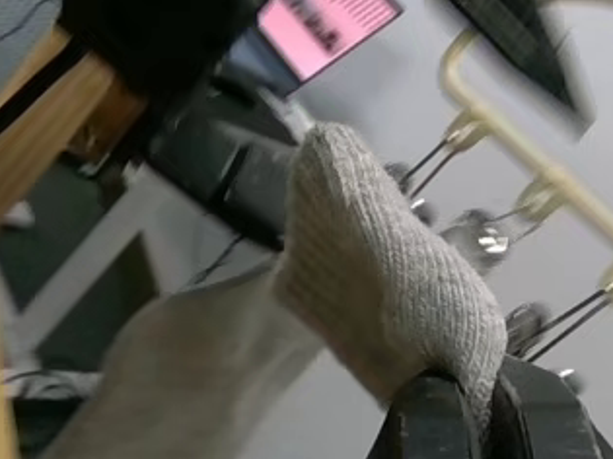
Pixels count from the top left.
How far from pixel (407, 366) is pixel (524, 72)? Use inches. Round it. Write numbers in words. Five inches
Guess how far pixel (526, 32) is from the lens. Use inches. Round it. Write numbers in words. Seven inches
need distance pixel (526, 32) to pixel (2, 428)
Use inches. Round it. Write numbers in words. Twelve inches
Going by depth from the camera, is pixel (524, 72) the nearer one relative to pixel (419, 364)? No
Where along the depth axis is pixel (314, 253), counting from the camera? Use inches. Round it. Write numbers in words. Four inches
